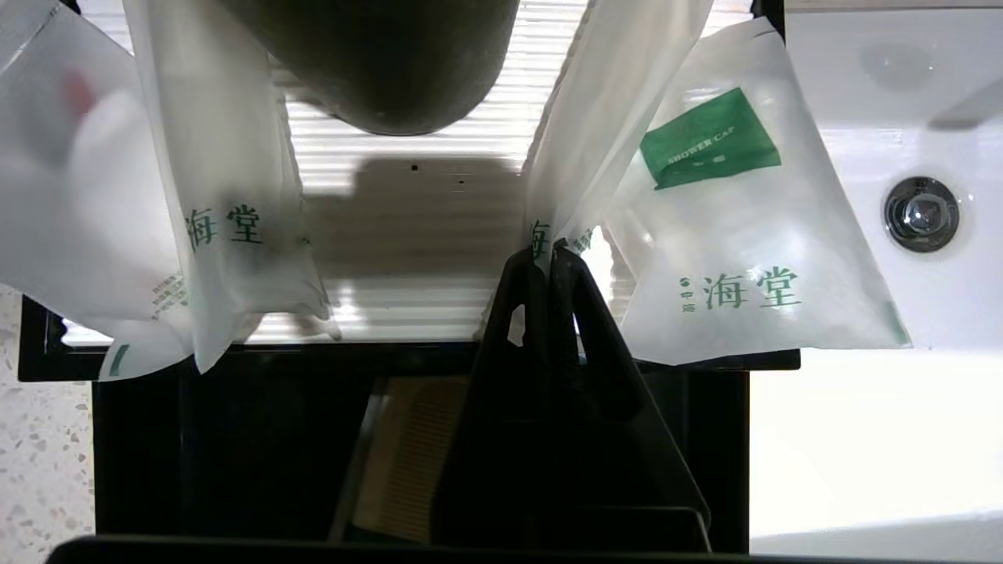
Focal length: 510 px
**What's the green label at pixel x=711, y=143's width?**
Side to side, the width of the green label at pixel x=711, y=143 is about 0.021 meters.

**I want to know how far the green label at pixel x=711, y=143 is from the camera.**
The range from the camera to the green label at pixel x=711, y=143 is 0.136 meters.

